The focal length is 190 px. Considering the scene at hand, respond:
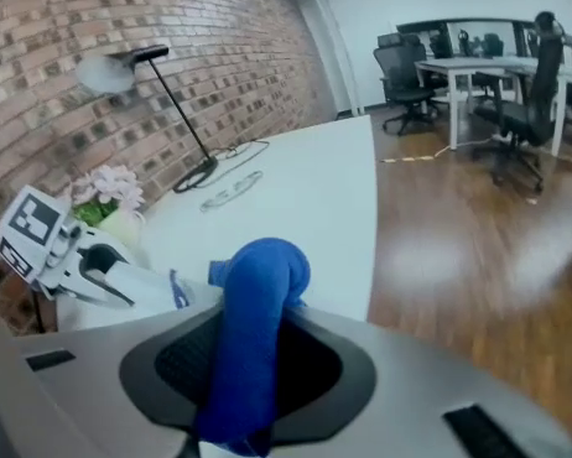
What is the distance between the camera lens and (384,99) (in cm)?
266.1

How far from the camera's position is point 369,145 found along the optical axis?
12.98 inches

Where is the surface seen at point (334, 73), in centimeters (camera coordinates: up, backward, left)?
(261.3, -257.0, -95.0)

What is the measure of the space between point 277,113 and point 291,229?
4.220 feet

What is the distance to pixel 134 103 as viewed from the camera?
39.0cm

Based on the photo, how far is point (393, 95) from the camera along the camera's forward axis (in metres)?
1.806

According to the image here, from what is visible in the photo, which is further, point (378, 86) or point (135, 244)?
point (378, 86)

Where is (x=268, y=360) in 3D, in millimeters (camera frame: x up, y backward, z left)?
(-60, -77, 6)

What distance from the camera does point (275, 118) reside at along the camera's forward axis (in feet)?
3.835

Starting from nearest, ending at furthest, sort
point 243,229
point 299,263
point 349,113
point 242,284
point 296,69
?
point 242,284 → point 299,263 → point 243,229 → point 296,69 → point 349,113

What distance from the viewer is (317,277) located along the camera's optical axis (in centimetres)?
16.9

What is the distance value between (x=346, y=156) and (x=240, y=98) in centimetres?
85.4

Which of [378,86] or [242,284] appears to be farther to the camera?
[378,86]

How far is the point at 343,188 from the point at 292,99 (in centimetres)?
158.5

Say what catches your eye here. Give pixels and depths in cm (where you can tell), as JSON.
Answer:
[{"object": "cloth", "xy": [254, 318], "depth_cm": 8.0}, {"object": "strip", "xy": [152, 287]}]

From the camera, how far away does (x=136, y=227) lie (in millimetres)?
368

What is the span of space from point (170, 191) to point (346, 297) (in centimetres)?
62.8

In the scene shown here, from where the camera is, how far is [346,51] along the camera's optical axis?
220.4 cm
